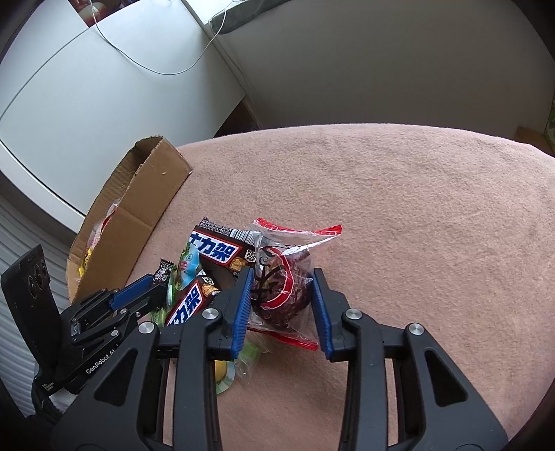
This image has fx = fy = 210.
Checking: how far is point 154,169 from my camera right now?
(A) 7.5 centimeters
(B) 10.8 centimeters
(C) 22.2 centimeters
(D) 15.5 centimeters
C
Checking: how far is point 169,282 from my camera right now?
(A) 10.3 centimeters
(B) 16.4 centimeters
B
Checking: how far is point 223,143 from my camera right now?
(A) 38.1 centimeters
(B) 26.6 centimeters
B
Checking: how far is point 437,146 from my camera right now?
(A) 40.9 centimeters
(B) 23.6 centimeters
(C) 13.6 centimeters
C
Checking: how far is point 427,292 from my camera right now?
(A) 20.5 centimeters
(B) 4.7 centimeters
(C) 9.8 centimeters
C
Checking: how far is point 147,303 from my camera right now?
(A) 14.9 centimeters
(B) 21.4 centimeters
A
